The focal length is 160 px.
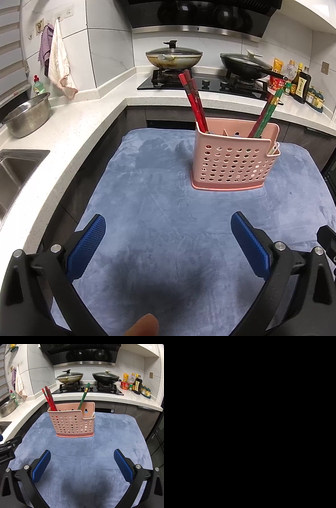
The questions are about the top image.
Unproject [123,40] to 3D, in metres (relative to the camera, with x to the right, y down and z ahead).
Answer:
(-0.281, -0.816, 0.742)

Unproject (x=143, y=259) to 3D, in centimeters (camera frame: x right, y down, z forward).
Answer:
(-4.4, 16.2, 24.5)

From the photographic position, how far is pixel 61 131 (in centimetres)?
45.1

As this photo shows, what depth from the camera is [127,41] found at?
0.801m

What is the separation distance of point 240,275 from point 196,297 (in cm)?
8.6

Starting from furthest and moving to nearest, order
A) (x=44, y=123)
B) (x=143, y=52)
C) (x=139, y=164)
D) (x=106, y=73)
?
(x=143, y=52) > (x=106, y=73) > (x=44, y=123) > (x=139, y=164)

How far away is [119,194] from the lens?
13.55 inches

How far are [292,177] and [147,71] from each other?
114.4 centimetres

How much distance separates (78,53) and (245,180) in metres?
0.797

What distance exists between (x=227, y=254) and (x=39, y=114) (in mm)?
779

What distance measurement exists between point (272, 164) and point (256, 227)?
0.460ft

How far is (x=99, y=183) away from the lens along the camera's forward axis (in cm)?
36.9

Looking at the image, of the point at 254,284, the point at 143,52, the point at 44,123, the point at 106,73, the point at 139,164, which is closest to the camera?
the point at 254,284

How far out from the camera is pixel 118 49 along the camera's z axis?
0.710 m

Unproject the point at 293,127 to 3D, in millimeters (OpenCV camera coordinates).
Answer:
(640, -206, 604)

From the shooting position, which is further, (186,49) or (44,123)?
(186,49)

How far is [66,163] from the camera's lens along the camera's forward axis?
332 mm

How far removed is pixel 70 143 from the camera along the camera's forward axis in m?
0.392

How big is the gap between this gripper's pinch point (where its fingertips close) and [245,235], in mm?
69

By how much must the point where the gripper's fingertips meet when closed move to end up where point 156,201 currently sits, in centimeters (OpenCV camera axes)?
(-2.2, 3.6, 20.2)

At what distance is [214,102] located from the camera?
1.968 feet

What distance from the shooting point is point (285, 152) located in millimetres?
435

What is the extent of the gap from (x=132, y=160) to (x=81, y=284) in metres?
0.328

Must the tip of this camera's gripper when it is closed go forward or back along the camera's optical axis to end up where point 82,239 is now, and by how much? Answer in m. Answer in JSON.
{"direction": "back", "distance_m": 0.057}

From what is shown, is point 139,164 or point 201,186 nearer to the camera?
point 201,186

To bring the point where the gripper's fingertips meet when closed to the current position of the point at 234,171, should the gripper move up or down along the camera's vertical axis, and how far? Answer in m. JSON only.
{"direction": "up", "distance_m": 0.027}

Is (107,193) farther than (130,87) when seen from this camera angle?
No
